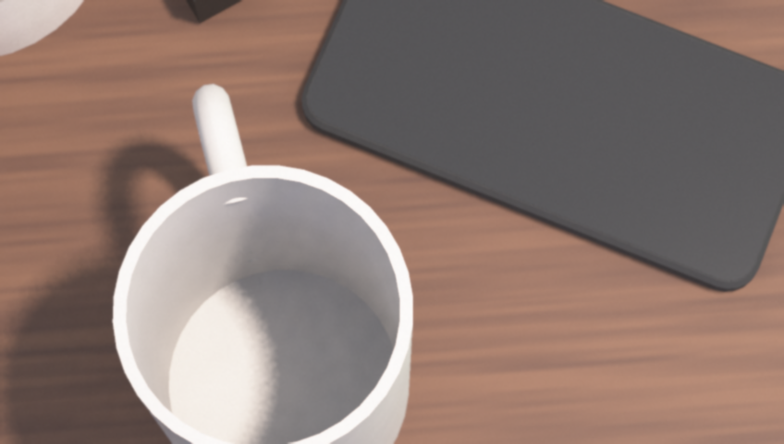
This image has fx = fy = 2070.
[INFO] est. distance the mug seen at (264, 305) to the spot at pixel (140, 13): 101 millimetres.
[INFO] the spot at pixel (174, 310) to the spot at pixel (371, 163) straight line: 82 millimetres.
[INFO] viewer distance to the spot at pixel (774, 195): 614 millimetres.
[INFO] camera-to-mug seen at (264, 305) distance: 610 millimetres.
